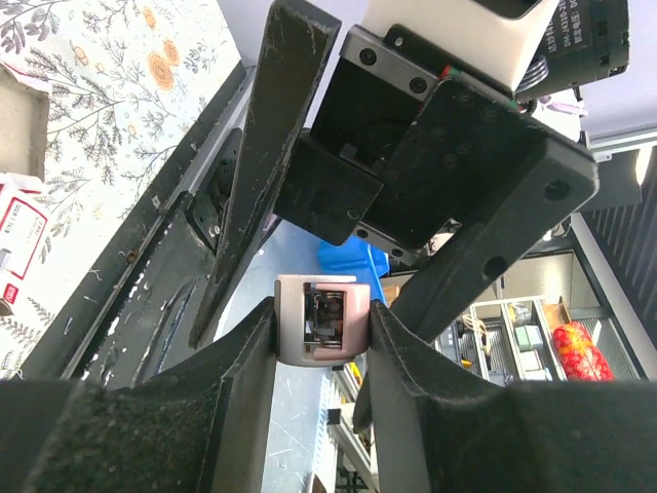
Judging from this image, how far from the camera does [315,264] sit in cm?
82.1

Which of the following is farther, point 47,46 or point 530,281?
point 530,281

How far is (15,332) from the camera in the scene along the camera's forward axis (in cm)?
23.9

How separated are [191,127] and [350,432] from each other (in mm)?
631

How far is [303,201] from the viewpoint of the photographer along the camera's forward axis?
186 millimetres

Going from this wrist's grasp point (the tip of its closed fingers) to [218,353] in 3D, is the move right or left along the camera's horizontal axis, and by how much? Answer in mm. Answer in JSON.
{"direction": "left", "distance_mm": 23}

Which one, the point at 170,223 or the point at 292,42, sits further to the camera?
the point at 170,223

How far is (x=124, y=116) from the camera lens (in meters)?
0.357

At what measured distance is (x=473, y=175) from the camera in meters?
0.150

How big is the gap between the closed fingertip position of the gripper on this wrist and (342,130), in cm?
7.1

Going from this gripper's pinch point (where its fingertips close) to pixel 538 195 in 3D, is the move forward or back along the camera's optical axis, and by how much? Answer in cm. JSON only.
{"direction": "back", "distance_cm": 1.9}

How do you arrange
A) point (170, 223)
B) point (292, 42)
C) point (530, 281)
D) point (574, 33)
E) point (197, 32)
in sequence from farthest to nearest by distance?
point (530, 281)
point (197, 32)
point (170, 223)
point (574, 33)
point (292, 42)

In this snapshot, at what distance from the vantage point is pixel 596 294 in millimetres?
3792

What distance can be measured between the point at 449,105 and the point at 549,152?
3.5 centimetres

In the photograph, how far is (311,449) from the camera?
2.122ft

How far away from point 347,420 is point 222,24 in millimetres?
726

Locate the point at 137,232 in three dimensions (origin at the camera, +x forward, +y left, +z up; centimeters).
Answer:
(37.3, 18.3, 1.8)

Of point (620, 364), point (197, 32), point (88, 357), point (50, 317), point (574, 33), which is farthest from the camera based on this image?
point (620, 364)

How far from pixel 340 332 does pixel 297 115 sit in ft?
0.234

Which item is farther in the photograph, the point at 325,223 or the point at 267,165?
the point at 325,223

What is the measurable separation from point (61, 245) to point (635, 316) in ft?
14.251

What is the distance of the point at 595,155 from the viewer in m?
0.747

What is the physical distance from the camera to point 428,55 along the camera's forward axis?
0.135 meters

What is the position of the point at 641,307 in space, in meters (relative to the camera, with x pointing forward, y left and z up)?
(3.402, -2.675, -0.482)

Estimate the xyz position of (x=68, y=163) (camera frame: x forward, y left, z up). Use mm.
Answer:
(292, 195, 65)

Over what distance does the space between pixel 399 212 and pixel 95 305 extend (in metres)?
0.265

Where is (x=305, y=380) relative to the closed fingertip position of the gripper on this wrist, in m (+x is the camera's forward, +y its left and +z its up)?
(0.519, 0.039, -0.197)
